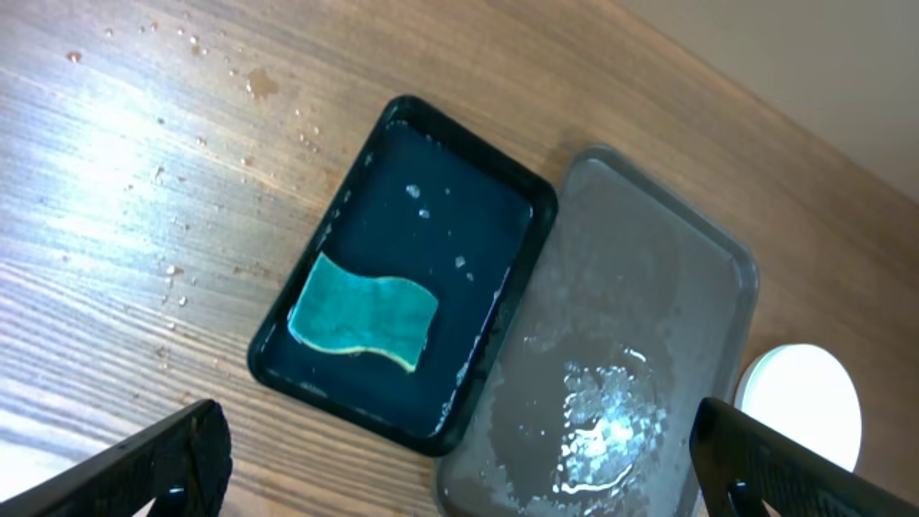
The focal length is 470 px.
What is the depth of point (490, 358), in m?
0.43
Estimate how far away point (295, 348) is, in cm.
38.4
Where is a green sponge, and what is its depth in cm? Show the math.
Position in the image: (359, 313)
Opposite edges: (300, 295), (426, 335)
Size in the image = sqrt((426 - 300)^2 + (335 - 295)^2) = 132 px
Physical size: about 10.8 cm
Depth = focal length * physical size / size in the image = 470 * 10.8 / 132 = 38.5 cm
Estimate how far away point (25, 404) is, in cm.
32.3
